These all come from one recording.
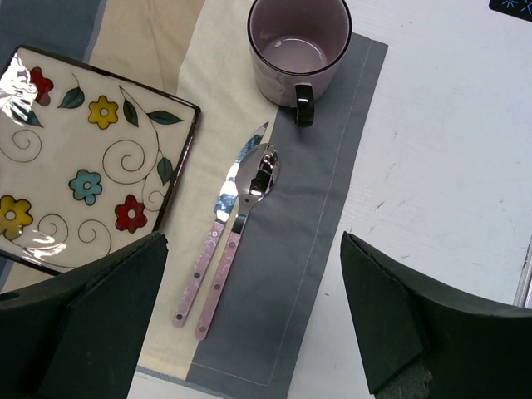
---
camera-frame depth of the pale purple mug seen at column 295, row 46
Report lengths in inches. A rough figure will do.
14 inches
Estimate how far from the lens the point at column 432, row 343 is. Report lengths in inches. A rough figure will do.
3 inches
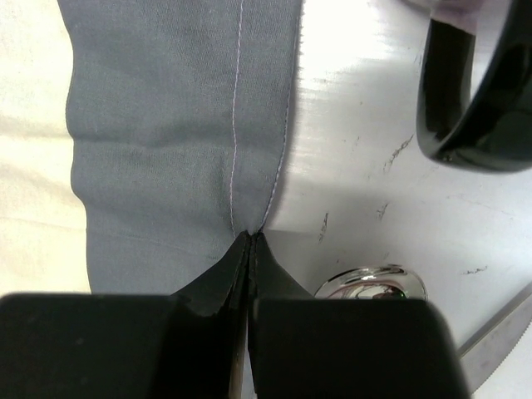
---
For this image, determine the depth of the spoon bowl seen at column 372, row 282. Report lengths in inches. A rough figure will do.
5 inches
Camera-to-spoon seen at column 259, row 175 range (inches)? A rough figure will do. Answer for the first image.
13 inches
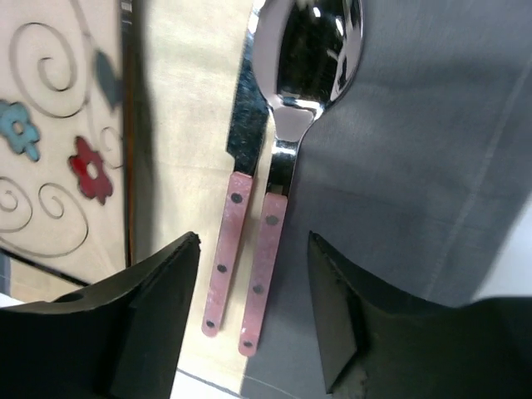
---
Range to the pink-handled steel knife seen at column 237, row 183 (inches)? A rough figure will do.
6 inches
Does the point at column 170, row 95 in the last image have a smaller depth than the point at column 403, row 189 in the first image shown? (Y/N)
Y
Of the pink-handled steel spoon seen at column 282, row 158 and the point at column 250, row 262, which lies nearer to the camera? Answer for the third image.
the pink-handled steel spoon seen at column 282, row 158
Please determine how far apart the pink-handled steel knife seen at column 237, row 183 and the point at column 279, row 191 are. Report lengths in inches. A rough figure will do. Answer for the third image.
1 inch
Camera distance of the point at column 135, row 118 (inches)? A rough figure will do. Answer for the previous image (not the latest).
5 inches
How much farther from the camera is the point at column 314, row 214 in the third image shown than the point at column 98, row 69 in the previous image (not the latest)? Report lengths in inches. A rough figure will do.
1 inch
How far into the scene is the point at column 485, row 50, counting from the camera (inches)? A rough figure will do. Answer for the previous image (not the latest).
4 inches
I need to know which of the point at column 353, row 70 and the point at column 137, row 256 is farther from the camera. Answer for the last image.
the point at column 137, row 256
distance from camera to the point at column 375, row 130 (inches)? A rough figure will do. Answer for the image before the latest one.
5 inches
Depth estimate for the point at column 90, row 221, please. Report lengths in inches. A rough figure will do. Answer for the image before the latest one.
6 inches
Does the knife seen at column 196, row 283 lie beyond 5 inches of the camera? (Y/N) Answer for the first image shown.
Y
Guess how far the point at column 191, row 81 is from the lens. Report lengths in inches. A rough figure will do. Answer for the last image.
6 inches
